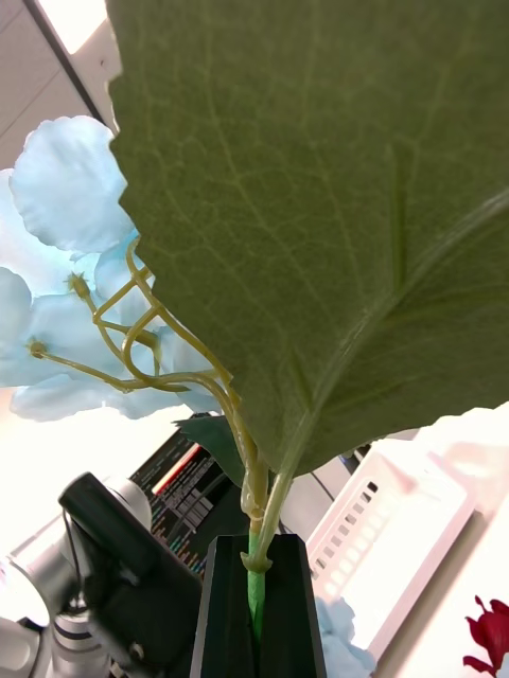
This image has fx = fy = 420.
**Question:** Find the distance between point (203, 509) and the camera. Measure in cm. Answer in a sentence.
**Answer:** Point (203, 509) has a depth from the camera of 196.0 centimeters.

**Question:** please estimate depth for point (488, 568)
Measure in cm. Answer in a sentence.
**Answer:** Relative to the camera, point (488, 568) sits at a depth of 49.1 centimeters.

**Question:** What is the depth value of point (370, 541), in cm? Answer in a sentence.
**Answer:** From the viewpoint of this photo, point (370, 541) is 79.1 centimeters away.

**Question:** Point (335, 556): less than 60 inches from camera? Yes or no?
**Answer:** Yes.

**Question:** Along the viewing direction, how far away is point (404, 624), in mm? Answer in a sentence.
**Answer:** In this image, the depth of point (404, 624) is roughly 558 millimeters.

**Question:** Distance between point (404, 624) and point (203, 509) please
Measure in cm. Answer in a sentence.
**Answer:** Point (203, 509) lies at a distance from point (404, 624) of about 152.2 centimeters.

